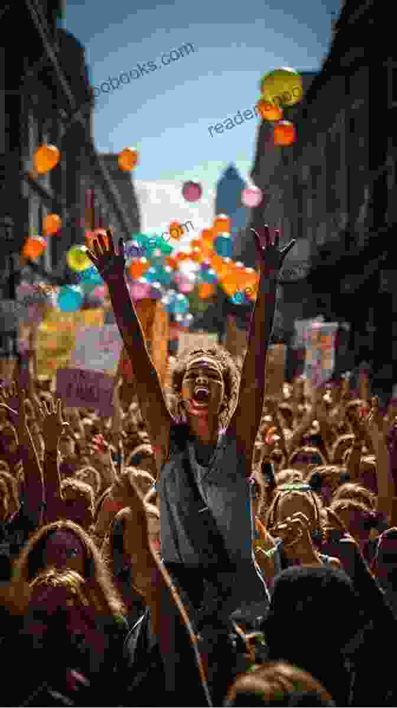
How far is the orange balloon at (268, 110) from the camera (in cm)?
1011.7
